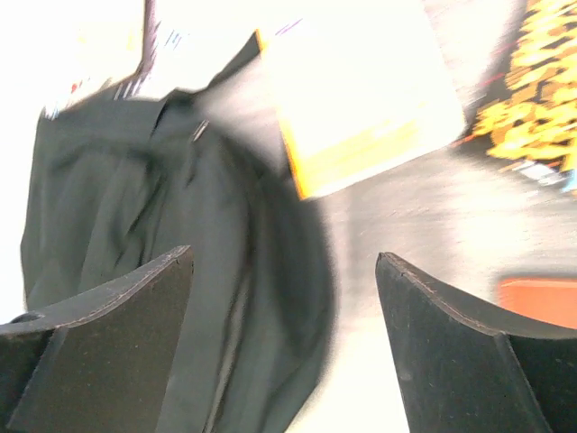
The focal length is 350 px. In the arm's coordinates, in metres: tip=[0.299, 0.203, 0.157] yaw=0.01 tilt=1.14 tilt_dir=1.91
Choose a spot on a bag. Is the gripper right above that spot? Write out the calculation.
Bag: pixel (137, 179)
Going straight down, the gripper lands at: (392, 266)
Offset right in the picture ≈ -0.248 m
Offset up in the picture ≈ 0.089 m
Picture right, in the arm's axes = (cos(yaw), sin(yaw)) = (cos(0.01), sin(0.01)) = (1.000, 0.010)
Picture up, in the arm's axes = (-sin(yaw), cos(yaw)) = (-0.010, 1.000)
Move = offset right × picture right + offset up × picture up = -0.248 × (1.000, 0.010) + 0.089 × (-0.010, 1.000) = (-0.249, 0.087) m
Goal = tip + move = (0.299, 0.203) + (-0.249, 0.087) = (0.050, 0.290) m
Length of the move = √((-0.249)² + 0.087²) = 0.264 m
Lined up (within 0.02 m)? 0.264 ≥ 0.02, so no
